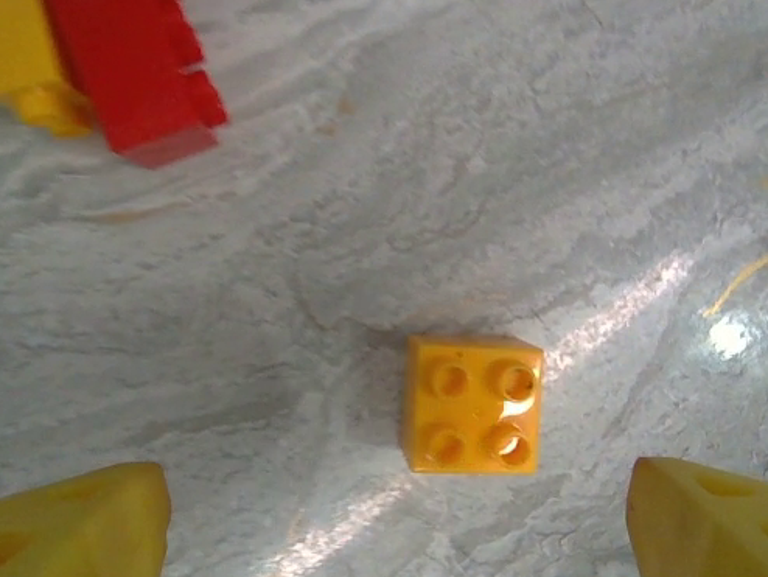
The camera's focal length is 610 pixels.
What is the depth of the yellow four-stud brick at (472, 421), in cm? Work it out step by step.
Real size ≈ 3.2 cm
Endpoints: (471, 473), (475, 339)
Size in the image = √((475 − 471)² + (473 − 339)²) = 134 px
Depth = focal length × real size ÷ size in the image = 610 × 3.2 ÷ 134 = 14.6 cm
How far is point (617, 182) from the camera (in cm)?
17.0
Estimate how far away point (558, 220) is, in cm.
16.9
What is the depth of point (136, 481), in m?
0.083
